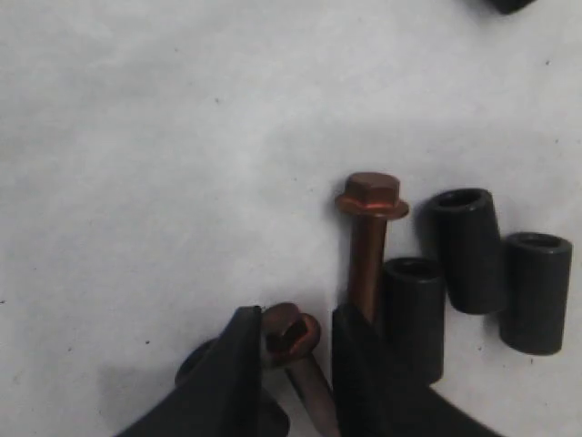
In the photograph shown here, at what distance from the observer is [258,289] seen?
0.134 m

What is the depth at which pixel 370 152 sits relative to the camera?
12.9 cm

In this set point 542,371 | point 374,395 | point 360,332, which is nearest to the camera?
point 374,395

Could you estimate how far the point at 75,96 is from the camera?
11.3 centimetres

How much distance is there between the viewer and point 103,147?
0.383 ft

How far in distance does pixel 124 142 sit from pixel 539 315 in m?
0.126

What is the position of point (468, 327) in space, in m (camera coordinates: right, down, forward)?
(0.055, 0.043, 0.149)

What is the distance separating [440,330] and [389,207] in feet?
0.136

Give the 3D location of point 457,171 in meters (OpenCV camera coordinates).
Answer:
(0.047, -0.008, 0.135)

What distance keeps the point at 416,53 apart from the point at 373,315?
74 millimetres

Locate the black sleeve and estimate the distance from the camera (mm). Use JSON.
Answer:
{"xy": [415, 315], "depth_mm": 126}

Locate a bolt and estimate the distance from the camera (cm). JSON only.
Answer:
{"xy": [291, 330], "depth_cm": 12.1}

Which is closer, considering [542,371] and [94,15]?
[94,15]

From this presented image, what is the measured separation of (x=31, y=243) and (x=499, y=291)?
0.428 ft

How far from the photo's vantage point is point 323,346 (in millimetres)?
141

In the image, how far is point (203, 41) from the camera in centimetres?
11.4

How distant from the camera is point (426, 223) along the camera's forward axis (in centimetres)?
13.7

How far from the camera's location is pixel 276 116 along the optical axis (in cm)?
12.2

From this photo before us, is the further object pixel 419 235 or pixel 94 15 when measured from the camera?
pixel 419 235
